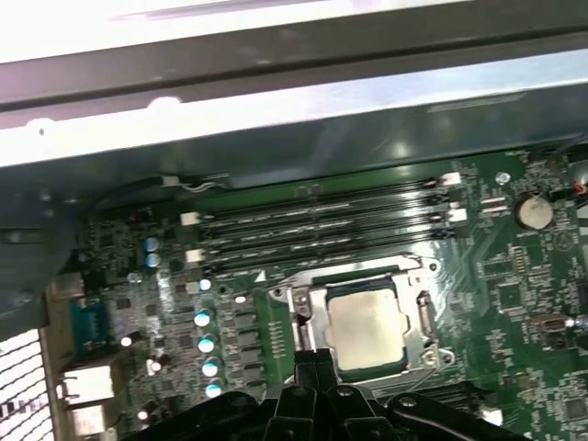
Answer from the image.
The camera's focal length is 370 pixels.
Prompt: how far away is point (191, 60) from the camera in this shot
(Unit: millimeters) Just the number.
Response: 66

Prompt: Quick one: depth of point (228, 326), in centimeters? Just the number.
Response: 21.3

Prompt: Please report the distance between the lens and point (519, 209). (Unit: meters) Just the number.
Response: 0.217

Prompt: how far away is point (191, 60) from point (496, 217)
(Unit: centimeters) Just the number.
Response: 21.2

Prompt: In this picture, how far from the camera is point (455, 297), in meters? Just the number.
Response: 0.219

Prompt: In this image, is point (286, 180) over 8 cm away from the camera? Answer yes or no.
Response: Yes.

